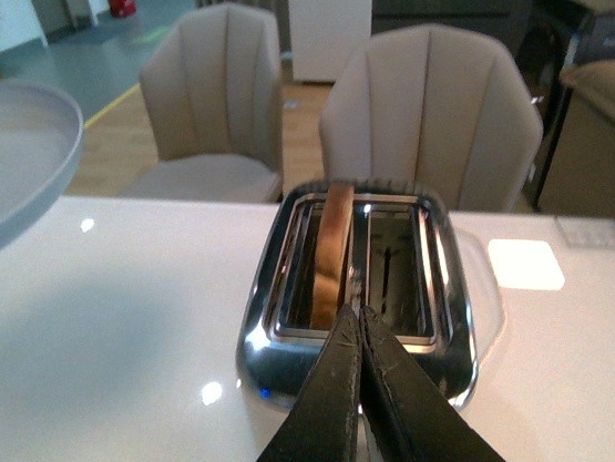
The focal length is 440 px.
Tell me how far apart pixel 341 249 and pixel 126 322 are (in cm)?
35.8

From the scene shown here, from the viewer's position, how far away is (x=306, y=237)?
372 mm

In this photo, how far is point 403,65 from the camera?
1009 mm

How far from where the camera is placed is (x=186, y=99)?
144.8cm

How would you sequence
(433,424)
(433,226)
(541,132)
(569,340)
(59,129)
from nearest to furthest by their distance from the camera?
(433,424) → (59,129) → (433,226) → (569,340) → (541,132)

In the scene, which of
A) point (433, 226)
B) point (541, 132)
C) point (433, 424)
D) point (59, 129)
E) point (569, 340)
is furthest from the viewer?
point (541, 132)

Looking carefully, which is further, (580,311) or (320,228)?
(580,311)

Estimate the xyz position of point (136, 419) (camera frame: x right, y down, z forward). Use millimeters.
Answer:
(-171, 189, 449)

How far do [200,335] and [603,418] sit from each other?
0.436 metres

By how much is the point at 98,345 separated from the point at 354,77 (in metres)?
0.766

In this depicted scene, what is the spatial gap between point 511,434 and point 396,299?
166 millimetres

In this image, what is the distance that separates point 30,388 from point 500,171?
0.959m

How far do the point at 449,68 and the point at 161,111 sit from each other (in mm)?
908

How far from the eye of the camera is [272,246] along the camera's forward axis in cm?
35.9

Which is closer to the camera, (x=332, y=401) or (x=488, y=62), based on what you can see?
(x=332, y=401)

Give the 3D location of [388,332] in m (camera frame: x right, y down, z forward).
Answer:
(0.016, 0.020, 0.088)

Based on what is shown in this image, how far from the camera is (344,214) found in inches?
13.08

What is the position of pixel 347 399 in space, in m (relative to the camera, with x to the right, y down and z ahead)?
(0.006, 0.027, 0.071)

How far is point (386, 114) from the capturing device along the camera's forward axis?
3.431ft

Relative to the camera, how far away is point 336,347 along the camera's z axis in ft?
0.272

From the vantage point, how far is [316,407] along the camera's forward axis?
69 millimetres

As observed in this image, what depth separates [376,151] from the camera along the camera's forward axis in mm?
1084

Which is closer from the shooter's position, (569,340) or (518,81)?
(569,340)
